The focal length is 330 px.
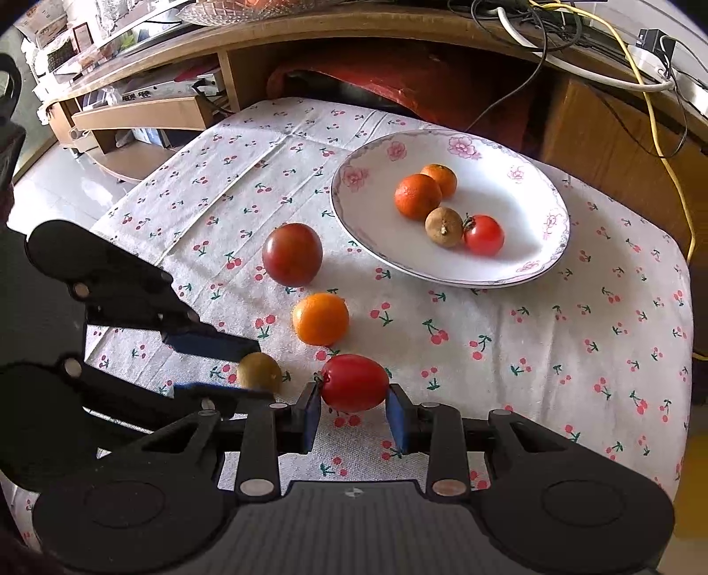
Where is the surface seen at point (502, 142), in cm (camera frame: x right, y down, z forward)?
(19.0, -22.0, 35.5)

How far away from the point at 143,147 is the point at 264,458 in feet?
3.111

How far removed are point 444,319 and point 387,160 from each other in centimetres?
15.7

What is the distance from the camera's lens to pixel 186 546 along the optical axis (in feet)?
0.113

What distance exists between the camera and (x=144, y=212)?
0.921 ft

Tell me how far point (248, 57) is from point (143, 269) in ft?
1.234

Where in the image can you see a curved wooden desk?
[398, 26]

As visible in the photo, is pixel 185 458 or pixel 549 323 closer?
pixel 185 458

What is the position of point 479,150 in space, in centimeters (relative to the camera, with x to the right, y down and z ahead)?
(11.6, -15.1, 26.4)

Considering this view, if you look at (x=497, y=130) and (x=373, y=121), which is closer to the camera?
(x=373, y=121)

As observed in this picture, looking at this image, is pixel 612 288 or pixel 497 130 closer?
pixel 612 288

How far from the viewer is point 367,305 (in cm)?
21.6

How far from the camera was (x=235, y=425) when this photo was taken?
3.56 inches

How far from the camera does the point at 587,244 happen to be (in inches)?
8.99

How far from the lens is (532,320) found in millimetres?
199

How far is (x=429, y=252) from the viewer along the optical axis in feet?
0.737

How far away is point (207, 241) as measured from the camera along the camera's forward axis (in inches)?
9.98

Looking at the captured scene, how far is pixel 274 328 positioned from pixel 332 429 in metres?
0.076
